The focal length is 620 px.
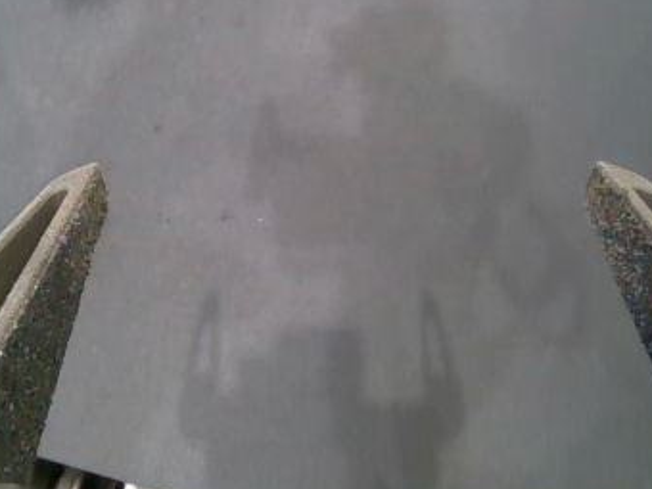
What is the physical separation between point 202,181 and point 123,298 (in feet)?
0.226

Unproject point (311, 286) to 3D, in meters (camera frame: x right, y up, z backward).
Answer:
(-0.007, -0.020, -0.304)

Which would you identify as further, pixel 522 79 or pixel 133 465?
pixel 522 79

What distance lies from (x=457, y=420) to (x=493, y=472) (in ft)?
0.093

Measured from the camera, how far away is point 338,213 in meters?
0.308

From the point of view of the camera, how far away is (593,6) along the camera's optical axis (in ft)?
1.064

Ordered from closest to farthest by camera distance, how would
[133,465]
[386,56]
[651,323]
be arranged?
[651,323], [133,465], [386,56]

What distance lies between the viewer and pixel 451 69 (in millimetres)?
318

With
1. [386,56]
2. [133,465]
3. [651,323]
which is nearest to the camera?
[651,323]

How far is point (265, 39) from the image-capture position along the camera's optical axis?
1.037ft

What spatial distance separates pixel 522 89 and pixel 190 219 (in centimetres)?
18.0

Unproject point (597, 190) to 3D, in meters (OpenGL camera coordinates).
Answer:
(0.054, 0.011, -0.126)

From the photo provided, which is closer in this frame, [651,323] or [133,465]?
[651,323]

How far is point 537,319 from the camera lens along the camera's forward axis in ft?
1.007

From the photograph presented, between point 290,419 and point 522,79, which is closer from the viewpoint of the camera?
point 290,419

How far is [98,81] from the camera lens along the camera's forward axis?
31.0 cm

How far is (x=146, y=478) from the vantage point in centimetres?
29.2

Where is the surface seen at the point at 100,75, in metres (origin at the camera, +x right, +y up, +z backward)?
(-0.116, 0.087, -0.311)

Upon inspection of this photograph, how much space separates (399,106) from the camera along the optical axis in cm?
31.5

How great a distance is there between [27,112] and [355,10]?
177 millimetres

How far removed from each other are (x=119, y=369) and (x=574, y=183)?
9.45 inches

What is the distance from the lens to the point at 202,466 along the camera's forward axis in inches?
11.55

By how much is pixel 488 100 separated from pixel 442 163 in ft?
0.134
